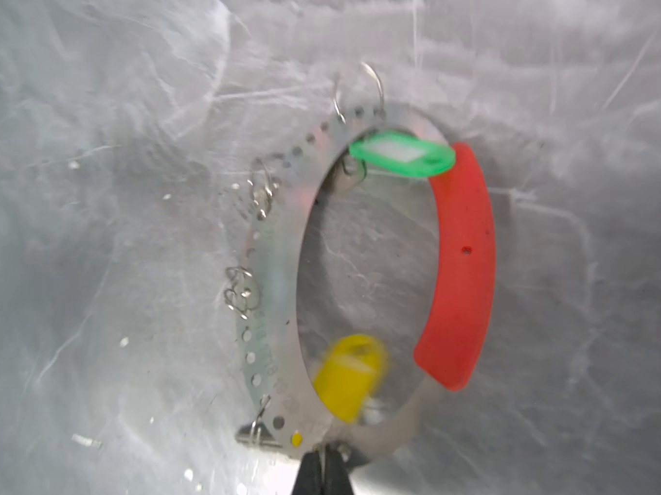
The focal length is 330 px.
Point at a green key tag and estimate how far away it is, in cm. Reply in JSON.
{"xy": [410, 156], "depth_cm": 12.2}
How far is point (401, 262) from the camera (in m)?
0.14
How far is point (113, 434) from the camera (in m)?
0.16
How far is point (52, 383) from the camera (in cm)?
17.7
